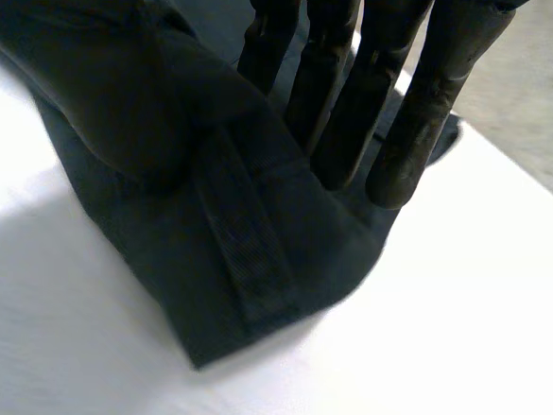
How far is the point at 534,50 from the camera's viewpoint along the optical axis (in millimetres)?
464

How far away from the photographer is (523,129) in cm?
50.4

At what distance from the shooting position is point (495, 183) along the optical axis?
14.87 inches

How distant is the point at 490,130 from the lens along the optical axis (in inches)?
20.60

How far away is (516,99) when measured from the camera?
49.4 cm

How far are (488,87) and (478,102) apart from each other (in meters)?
0.023

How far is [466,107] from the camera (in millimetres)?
525

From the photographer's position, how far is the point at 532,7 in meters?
0.447

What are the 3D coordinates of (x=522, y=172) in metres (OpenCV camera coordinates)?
(0.333, -0.047, 0.499)

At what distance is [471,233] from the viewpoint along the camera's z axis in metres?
0.244

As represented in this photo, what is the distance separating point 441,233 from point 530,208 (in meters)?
0.230

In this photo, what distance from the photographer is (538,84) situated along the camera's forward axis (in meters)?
0.476

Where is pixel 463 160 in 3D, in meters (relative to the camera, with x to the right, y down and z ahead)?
(0.190, -0.048, 0.374)

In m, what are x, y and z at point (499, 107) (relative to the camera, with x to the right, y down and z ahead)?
(0.307, -0.138, 0.506)
